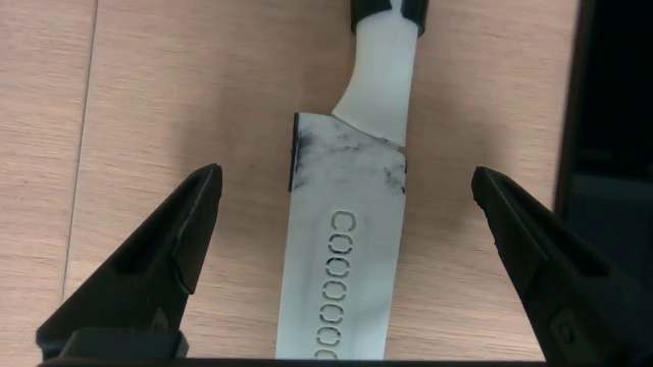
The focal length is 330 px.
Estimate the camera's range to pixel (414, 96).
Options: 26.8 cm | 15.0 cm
15.0 cm
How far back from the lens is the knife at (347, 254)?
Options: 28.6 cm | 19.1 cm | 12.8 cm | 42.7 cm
12.8 cm
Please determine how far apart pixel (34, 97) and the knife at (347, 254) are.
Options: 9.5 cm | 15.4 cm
15.4 cm
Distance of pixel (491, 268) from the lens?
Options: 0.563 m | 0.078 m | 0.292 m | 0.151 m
0.151 m
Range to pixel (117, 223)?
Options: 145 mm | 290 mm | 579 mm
145 mm
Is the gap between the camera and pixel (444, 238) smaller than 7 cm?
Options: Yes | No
No
